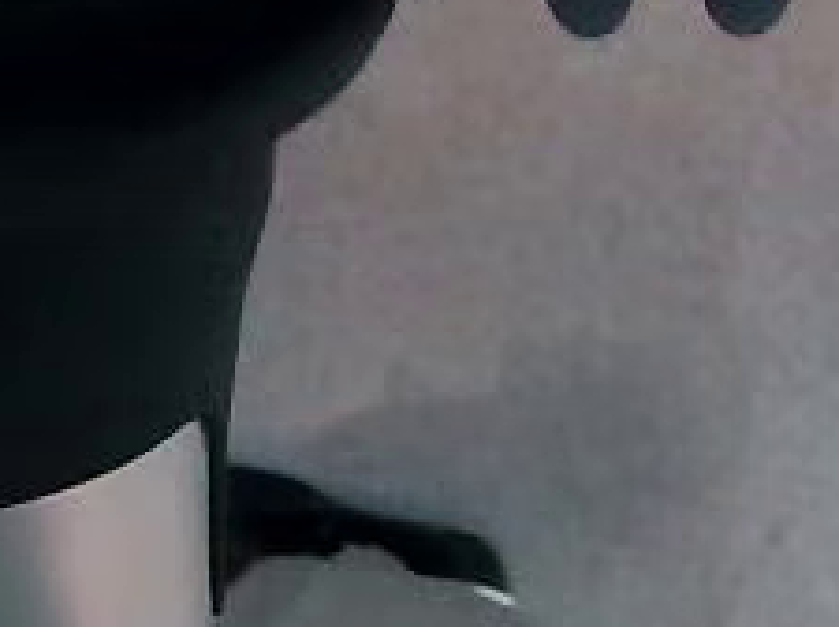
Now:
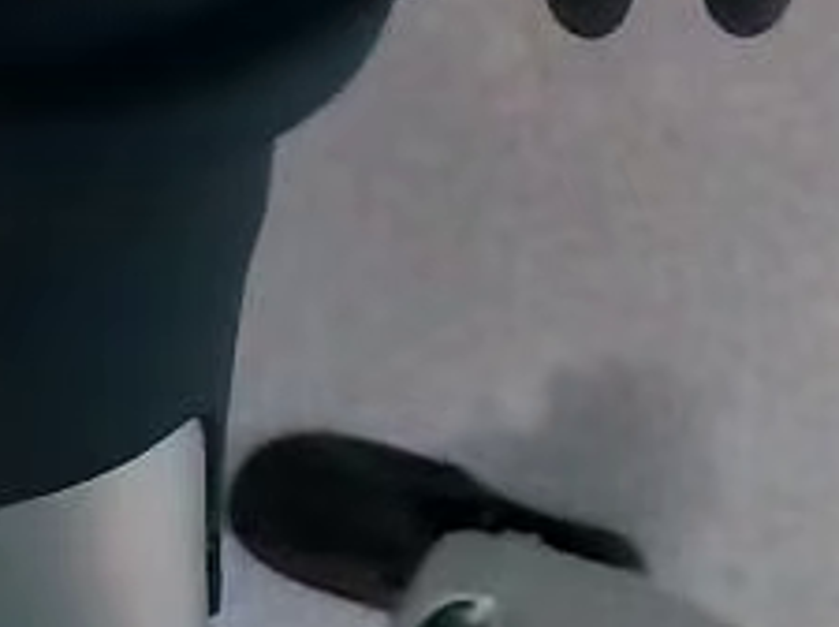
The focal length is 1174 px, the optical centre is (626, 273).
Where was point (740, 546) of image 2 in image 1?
[601, 530]
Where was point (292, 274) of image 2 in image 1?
hidden
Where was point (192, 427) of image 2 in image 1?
on the gripper
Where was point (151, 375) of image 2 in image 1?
on the gripper
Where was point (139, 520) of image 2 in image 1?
on the gripper
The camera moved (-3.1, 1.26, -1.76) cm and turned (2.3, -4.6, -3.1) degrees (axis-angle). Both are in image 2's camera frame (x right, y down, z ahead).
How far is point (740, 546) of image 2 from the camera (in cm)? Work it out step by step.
In image 1: (601, 530)
Lens distortion: small
Corrected for the turn = (601, 530) rotated by (-2.3, 4.6, 3.1) degrees = (680, 581)
Parallax in x = 680 - 740 = -60 px
Pixels from centre = 680 - 626 = 54 px
Depth = (focal length * move right - pixels from centre * move ahead) / parallax = (1174 * (-3.1) - 54 * (-1.76)) / (-60) = (-3639.4 - (-95.04)) / (-60) = -3544.36 / (-60) = 59.1 cm
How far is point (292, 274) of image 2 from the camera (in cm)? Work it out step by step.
In image 1: hidden, so can't triangulate
Depth by eye: about 59.2 cm
